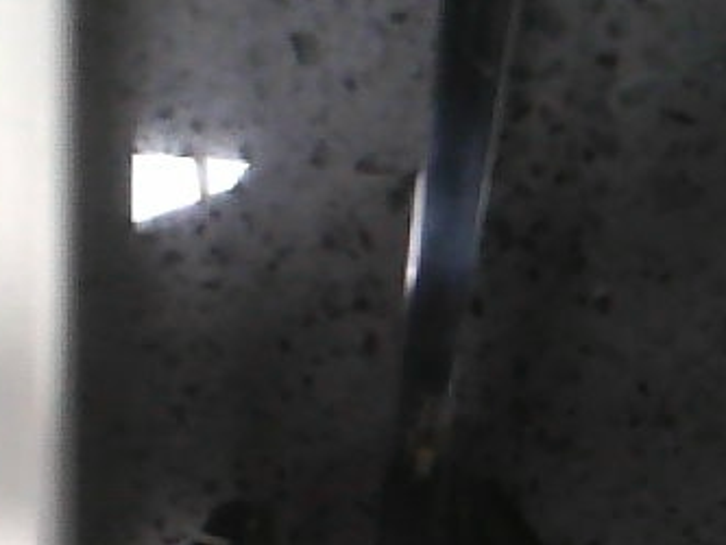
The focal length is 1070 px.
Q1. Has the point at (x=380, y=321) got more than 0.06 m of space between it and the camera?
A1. yes

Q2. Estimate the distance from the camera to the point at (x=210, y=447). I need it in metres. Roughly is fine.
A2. 0.12 m

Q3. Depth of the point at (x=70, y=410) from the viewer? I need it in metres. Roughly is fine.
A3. 0.12 m

